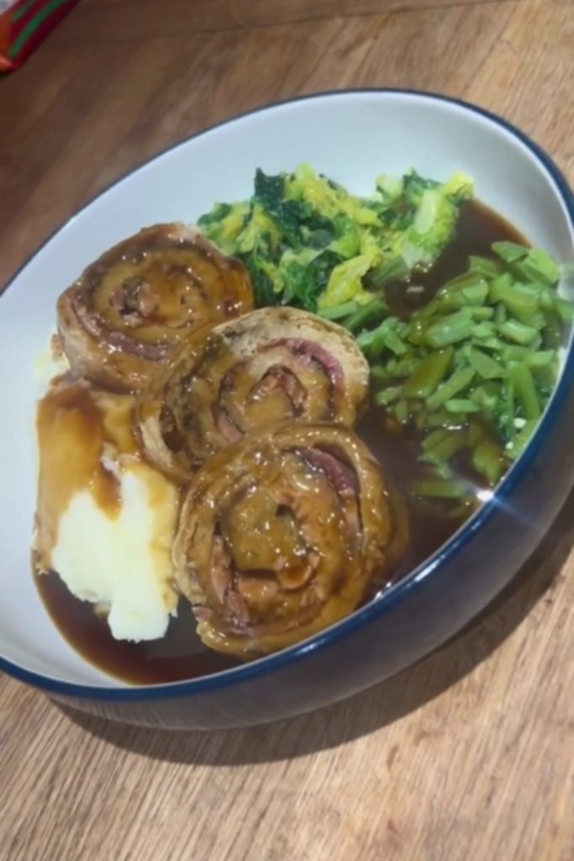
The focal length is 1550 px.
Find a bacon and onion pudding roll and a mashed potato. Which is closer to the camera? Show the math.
Bacon and onion pudding roll: pixel (285, 536), depth: about 46.7 cm
Mashed potato: pixel (105, 509), depth: about 51.9 cm
Compare the depths: 46.7 < 51.9
Answer: bacon and onion pudding roll
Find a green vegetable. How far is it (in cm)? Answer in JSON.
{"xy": [335, 235], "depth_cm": 57.2}
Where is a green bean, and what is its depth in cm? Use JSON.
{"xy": [525, 390], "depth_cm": 48.7}
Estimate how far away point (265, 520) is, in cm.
46.9
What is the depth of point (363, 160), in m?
0.597
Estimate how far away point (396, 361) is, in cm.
52.6
